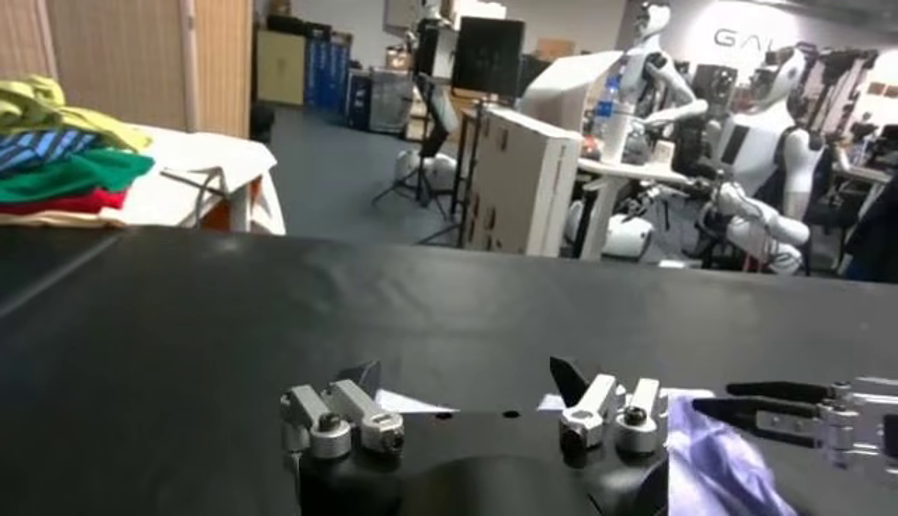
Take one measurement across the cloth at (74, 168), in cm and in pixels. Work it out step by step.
Real size ≈ 4.7 cm
Opposite edges: (73, 154), (78, 193)
Size in pixels = √((78 − 73)² + (193 − 154)²) = 39 px
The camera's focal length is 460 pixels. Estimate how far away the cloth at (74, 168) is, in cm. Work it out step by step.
Distance from the camera = focal length × real size / size in pixels = 460 × 4.7 / 39 = 55.4 cm
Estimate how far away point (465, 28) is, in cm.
210.7
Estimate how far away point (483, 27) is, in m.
2.069
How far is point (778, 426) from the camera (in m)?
0.237
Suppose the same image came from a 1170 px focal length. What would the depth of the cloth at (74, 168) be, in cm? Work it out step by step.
Distance from the camera = focal length × real size / size in pixels = 1170 × 4.7 / 39 = 141.0 cm
